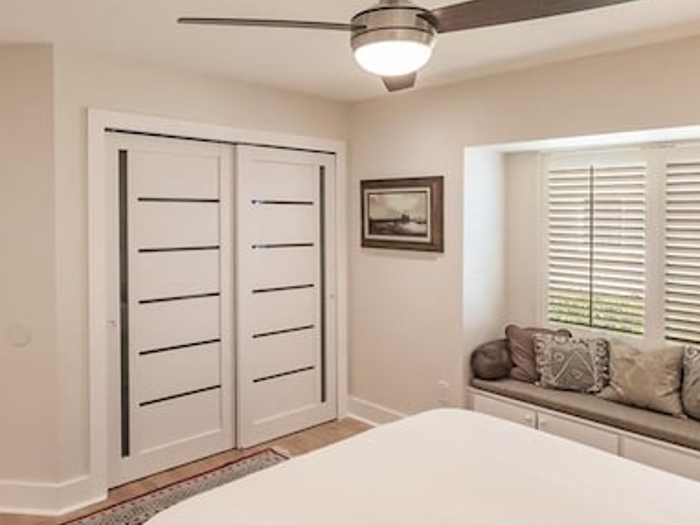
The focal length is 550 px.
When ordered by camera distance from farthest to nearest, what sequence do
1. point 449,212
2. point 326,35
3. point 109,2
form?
1. point 449,212
2. point 326,35
3. point 109,2

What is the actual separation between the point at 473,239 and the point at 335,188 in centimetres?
107

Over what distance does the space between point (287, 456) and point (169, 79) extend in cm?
250

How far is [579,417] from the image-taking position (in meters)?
3.39

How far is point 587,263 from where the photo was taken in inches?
153

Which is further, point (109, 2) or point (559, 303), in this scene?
point (559, 303)

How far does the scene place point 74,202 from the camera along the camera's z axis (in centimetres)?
271

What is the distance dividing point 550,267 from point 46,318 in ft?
10.5

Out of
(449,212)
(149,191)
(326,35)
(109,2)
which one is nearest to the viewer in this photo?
(109,2)

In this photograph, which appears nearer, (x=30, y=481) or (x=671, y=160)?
(x=30, y=481)

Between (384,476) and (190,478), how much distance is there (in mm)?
1739

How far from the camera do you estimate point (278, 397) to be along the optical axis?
400 cm

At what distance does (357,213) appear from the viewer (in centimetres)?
430

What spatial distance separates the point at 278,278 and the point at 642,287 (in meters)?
2.26

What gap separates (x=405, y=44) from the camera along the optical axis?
1.63 m

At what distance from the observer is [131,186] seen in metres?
3.02

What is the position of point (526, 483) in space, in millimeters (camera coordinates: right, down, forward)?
(571, 736, 2050)

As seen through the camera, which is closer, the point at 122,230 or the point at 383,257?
the point at 122,230

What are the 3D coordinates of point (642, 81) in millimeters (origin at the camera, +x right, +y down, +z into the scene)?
(1469, -942, 3058)

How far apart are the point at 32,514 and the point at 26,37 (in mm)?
2418

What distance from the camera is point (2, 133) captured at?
2.55 meters

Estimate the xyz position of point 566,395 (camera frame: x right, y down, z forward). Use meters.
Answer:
(1.23, 0.76, 3.56)

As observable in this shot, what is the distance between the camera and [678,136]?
3329 millimetres
